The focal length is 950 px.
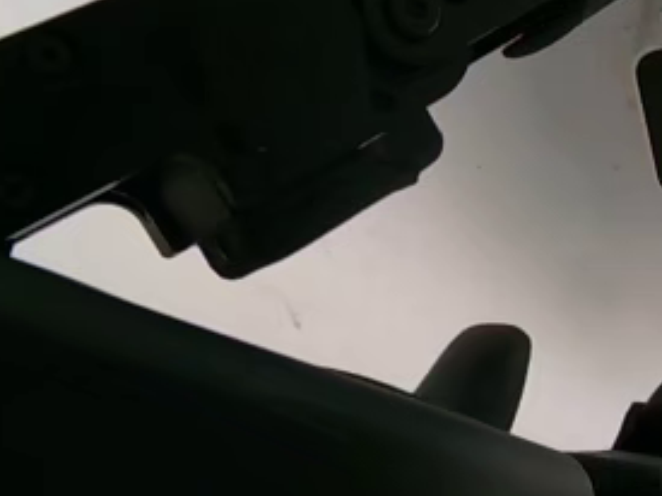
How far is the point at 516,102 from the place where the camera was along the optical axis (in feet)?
0.677

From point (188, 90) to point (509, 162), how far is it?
0.150 m

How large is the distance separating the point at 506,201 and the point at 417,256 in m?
0.041

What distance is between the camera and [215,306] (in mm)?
323

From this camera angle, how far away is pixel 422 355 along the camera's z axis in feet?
1.031

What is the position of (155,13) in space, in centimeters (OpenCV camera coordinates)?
(-1.4, -1.9, 8.2)

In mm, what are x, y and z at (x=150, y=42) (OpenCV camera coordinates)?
(-14, -17, 82)

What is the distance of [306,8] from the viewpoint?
3.45 inches

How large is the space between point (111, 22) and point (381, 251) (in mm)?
195

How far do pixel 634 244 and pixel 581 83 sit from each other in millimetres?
56

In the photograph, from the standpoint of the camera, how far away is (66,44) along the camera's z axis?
0.079 metres

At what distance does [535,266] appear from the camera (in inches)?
10.02

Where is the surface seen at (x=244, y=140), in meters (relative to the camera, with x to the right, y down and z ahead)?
(-0.007, -0.009, 0.086)

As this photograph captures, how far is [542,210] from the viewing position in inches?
9.22

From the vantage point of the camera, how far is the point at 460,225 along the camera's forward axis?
25.1 cm

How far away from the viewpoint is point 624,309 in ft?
0.843
